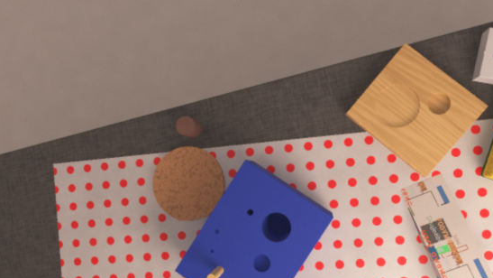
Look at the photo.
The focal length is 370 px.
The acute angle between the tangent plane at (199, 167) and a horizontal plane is 0°.
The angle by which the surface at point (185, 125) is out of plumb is 90°.
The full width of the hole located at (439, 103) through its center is 3 centimeters.
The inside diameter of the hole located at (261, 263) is 2 centimeters.
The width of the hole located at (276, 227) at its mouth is 4 centimeters.
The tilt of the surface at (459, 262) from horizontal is 14°.
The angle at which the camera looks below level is 78°.
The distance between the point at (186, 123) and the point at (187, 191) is 9 centimeters.
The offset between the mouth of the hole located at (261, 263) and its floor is 1 centimeter.
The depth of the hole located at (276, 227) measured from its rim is 5 centimeters.
